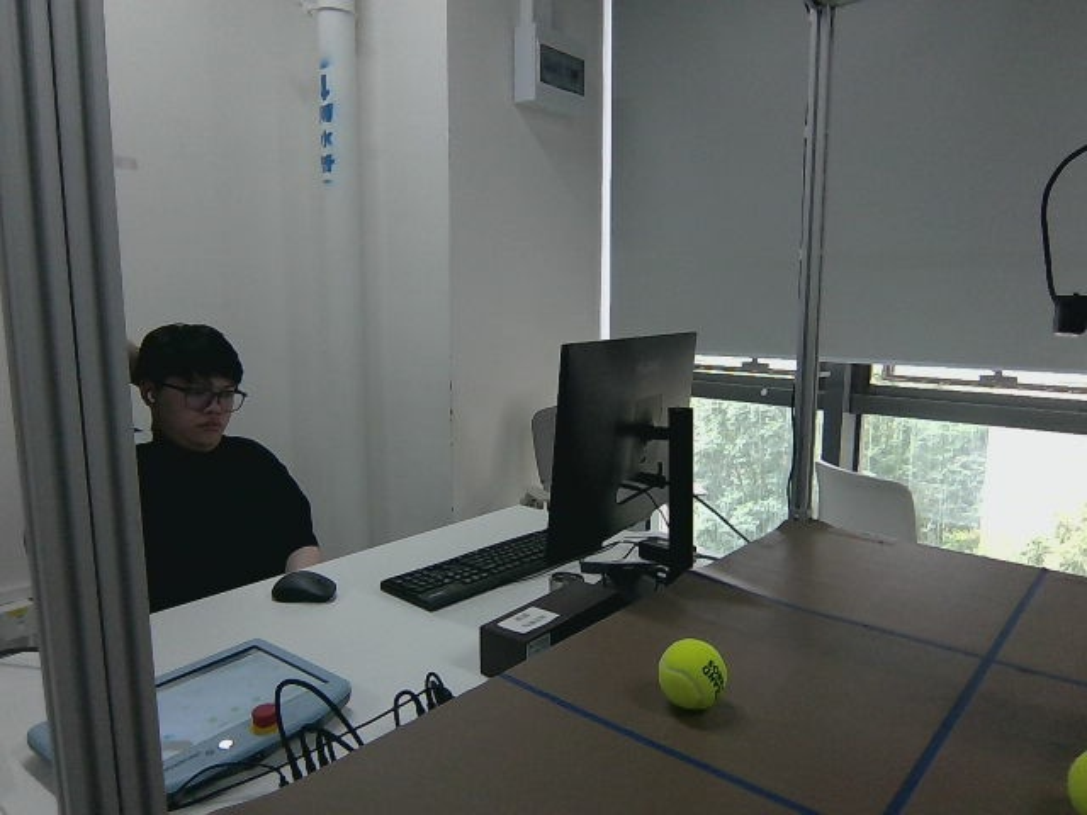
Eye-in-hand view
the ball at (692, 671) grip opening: 6.7 cm.
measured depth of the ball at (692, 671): 77.1 cm.
